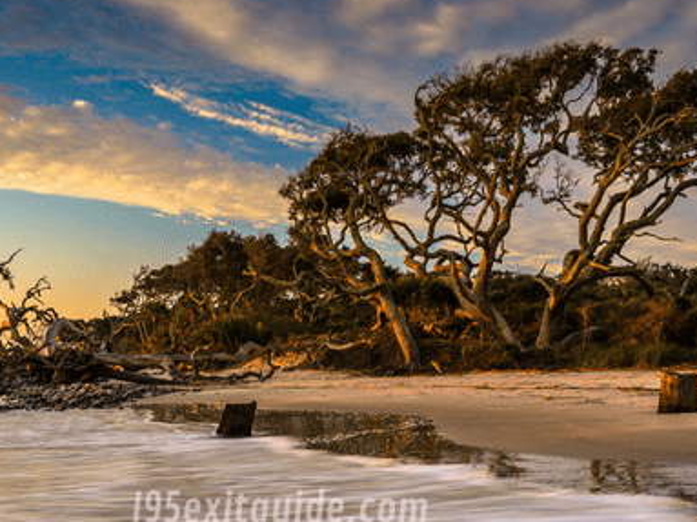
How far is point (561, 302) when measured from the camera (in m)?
20.1

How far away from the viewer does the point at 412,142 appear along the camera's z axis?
2344 cm

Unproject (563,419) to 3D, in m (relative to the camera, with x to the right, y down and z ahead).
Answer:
(2.17, 1.61, 8.02)

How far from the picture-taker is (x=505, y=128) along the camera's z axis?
71.0ft

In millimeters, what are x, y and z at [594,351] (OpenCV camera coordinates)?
(5519, 2053, 17808)

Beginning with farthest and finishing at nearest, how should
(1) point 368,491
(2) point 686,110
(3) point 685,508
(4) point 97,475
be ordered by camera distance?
(2) point 686,110, (4) point 97,475, (1) point 368,491, (3) point 685,508

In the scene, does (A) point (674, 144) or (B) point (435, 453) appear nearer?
(B) point (435, 453)

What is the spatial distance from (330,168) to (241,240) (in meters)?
19.2

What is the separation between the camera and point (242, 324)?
76.4 ft

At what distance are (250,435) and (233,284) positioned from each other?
104 ft

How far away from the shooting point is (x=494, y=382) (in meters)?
13.8

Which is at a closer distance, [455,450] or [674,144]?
[455,450]

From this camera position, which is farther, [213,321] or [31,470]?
[213,321]

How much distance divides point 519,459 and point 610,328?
15.4m

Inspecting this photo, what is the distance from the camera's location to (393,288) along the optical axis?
2315 cm

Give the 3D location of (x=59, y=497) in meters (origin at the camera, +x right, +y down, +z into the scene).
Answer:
(-1.96, 1.61, 5.03)

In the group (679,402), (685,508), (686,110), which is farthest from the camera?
(686,110)

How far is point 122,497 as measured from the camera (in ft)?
16.3

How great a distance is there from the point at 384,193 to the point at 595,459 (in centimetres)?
1896

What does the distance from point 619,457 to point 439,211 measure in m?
16.6

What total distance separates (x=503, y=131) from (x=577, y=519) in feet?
61.9

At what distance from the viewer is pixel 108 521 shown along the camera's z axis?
4.24m

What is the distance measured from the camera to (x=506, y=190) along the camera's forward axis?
20.9 metres
